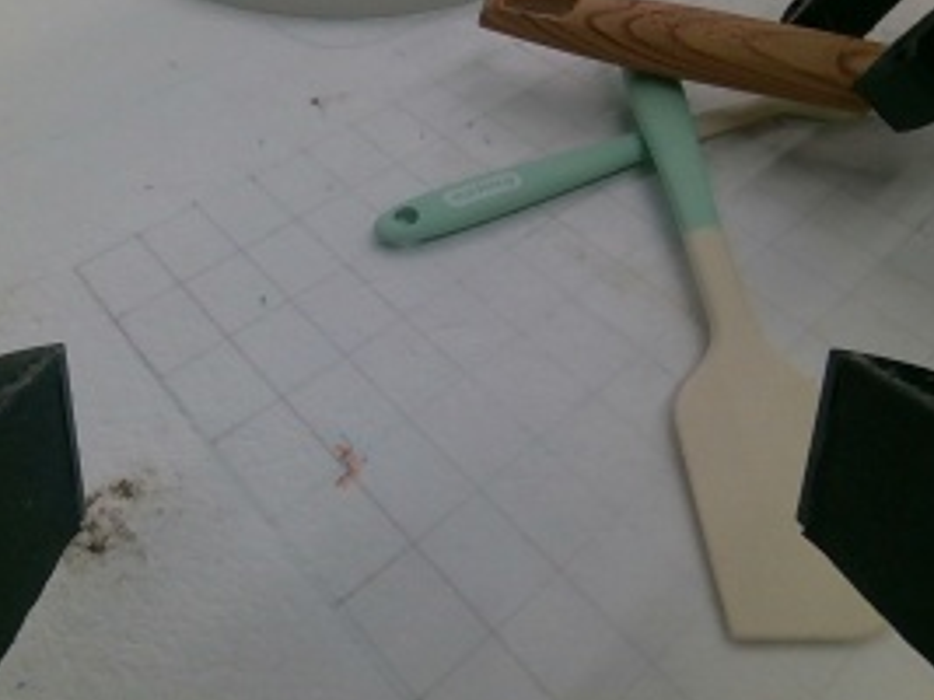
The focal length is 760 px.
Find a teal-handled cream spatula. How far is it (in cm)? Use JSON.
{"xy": [746, 397], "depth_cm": 17.8}
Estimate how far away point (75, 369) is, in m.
0.19
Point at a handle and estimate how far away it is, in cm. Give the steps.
Location: (669, 40)
Edges: (674, 74), (686, 9)
Apparent span = sqrt((686 - 674)^2 + (74 - 9)^2) = 66 px
Real span: about 1.9 cm
Depth = focal length * real span / apparent span = 760 * 1.9 / 66 = 21.9 cm
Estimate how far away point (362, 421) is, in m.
0.18
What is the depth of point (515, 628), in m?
0.15
